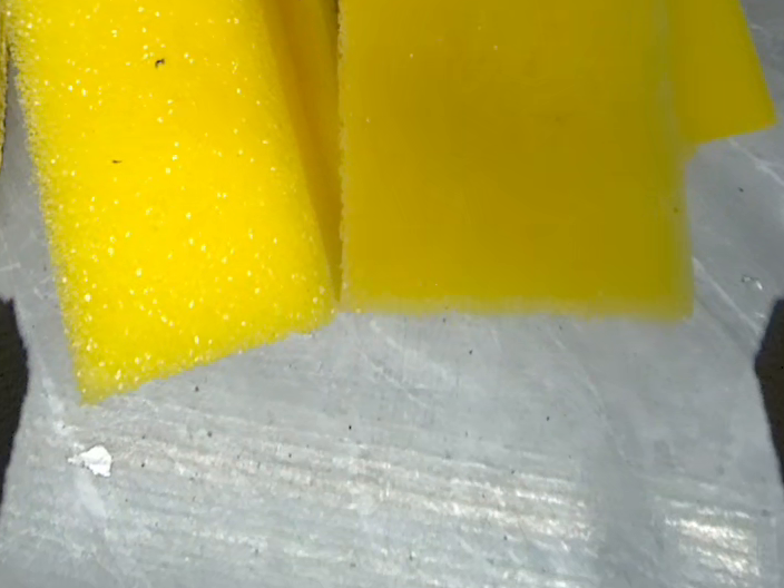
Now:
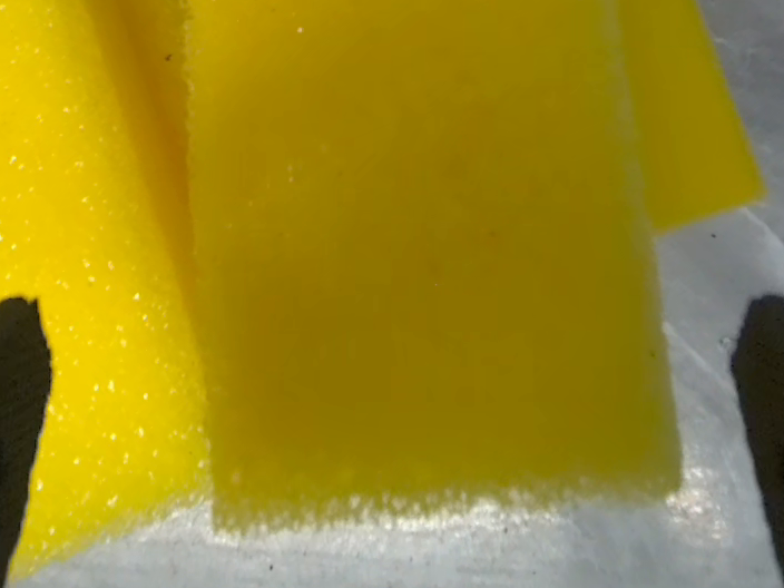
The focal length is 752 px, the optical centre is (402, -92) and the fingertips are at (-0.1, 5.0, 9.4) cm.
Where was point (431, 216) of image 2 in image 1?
[515, 93]
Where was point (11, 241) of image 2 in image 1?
[180, 116]
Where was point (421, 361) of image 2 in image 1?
[501, 198]
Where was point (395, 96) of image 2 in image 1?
[494, 4]
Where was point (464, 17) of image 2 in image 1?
out of view
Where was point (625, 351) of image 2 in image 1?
[652, 210]
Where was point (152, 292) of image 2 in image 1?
[284, 166]
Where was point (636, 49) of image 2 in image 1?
[678, 0]
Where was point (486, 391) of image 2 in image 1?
[547, 225]
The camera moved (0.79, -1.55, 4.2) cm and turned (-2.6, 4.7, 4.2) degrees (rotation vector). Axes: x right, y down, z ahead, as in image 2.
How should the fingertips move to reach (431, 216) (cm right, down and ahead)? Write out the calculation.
In image 1: (515, 93)
Lens distortion: small
Corrected for the turn = (515, 93) rotated by (2.6, -4.7, -4.2) degrees = (464, 49)
Shift in y = 49 - 216 = -167 px
Pixels from centre = 49 - (-92) = 141 px
Depth = (focal length · move down - pixels from centre · move ahead) / shift = (752 · (-1.55) - 141 · 4.2) / (-167) = (-1165.6 - 592.2) / (-167) = -1757.8 / (-167) = 10.5 cm
Right of the camera ≈ 0.4 cm
Down from the camera ≈ 4.0 cm
Offset = (right, down, depth) - fingertips = (0.4, 4.0, 10.5) - (-0.1, 5.0, 9.4) = (0.5, -1.0, 1.1) cm
If I closed now, would that point be between the fingertips? maybe
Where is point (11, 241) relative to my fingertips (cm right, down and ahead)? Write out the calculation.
In image 1: (180, 116)
Lens distortion: small
Corrected for the turn = (180, 116) rotated by (2.6, -4.7, -4.2) degrees = (129, 103)
Shift in y = 103 - 241 = -138 px
Pixels from centre = 103 - (-92) = 195 px
Depth = (focal length · move down - pixels from centre · move ahead) / shift = (752 · (-1.55) - 195 · 4.2) / (-138) = (-1165.6 - 819) / (-138) = -1984.6 / (-138) = 14.4 cm
Right of the camera ≈ -7.5 cm
Down from the camera ≈ 6.0 cm
Offset = (right, down, depth) - fingertips = (-7.5, 6.0, 14.4) - (-0.1, 5.0, 9.4) = (-7.4, 1.0, 5.0) cm
If I closed now, would that point be between the fingertips? no
